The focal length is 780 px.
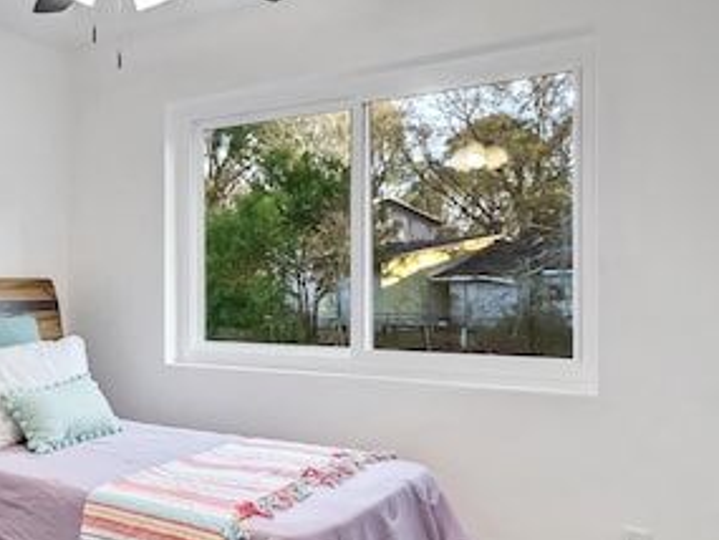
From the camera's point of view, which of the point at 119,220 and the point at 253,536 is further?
the point at 119,220

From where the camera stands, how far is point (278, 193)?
142 inches

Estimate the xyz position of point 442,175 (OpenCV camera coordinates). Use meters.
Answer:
(0.31, -0.37, 3.23)

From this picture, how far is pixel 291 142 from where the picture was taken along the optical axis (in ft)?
11.8

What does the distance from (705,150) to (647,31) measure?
0.44 meters

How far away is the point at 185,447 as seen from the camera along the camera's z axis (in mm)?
2808

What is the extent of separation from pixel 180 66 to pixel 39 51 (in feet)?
2.54

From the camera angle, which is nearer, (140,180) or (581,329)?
(581,329)

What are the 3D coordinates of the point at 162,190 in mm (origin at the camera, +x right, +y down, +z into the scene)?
(-951, -383, 3669)

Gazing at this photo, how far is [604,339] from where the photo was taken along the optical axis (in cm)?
283

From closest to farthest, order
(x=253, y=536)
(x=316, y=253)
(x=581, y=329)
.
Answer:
(x=253, y=536)
(x=581, y=329)
(x=316, y=253)

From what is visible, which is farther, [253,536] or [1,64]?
[1,64]

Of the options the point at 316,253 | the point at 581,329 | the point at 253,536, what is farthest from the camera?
the point at 316,253

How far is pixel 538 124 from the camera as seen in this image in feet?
10.0

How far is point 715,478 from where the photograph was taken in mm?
2671

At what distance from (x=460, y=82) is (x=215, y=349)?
5.33 feet

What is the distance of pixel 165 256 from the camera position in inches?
144

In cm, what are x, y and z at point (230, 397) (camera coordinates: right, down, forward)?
(-58, 57, 344)

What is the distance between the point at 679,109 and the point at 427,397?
4.21ft

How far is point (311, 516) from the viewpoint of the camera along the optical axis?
2.14 meters

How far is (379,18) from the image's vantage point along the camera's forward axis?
10.5ft

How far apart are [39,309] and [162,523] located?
1.90 m

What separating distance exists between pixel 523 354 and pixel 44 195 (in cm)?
239
